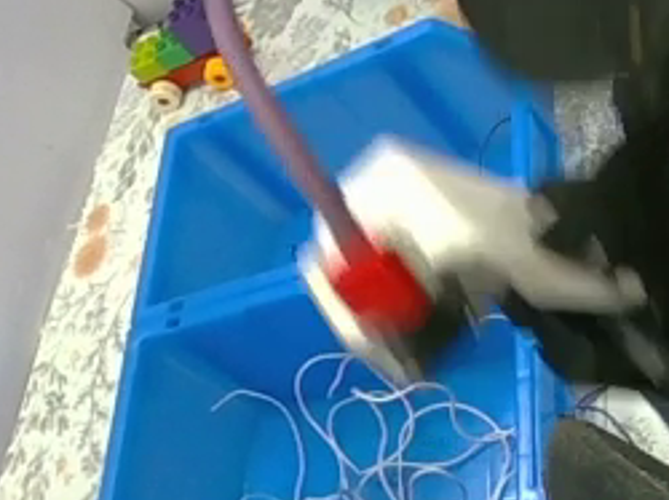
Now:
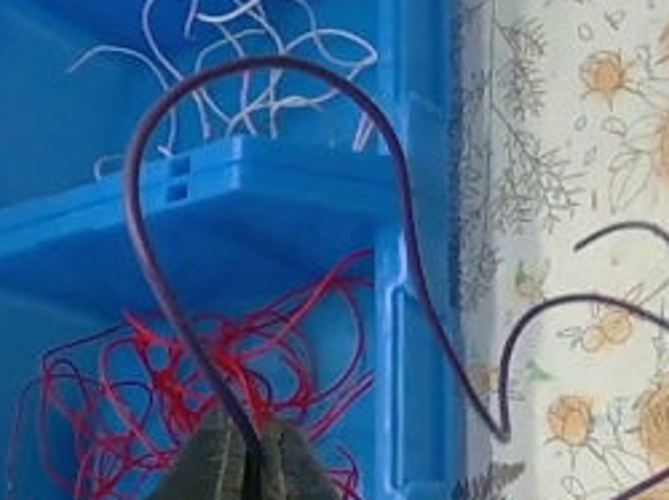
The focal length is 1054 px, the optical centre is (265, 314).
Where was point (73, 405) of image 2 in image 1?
out of view
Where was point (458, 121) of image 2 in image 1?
out of view
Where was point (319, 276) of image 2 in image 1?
out of view
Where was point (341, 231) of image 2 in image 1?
out of view
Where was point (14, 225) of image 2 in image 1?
out of view
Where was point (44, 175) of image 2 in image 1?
out of view
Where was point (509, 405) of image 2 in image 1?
out of view
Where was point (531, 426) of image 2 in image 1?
out of view
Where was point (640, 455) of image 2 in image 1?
out of view
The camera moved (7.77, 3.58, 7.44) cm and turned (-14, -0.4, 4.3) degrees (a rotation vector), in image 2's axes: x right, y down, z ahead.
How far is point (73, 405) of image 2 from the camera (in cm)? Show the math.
Match in image 1: out of view, so can't triangulate
Estimated depth ≈ 54.0 cm
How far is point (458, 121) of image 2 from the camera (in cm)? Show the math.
Match in image 1: out of view, so can't triangulate
Estimated depth ≈ 46.0 cm
